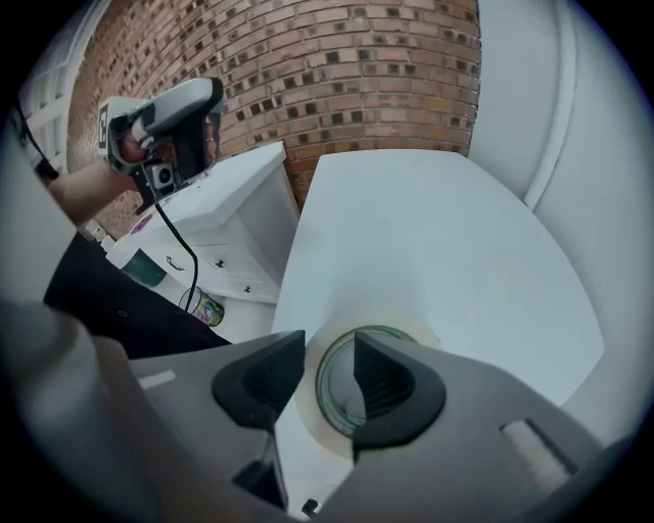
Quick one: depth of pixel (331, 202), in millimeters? ~322 mm
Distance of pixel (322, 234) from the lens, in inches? ~10 in
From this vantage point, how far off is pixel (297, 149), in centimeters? ~61 cm
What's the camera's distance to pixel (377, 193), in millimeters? ~324 mm
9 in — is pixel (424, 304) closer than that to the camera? yep
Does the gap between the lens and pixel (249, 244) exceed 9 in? yep
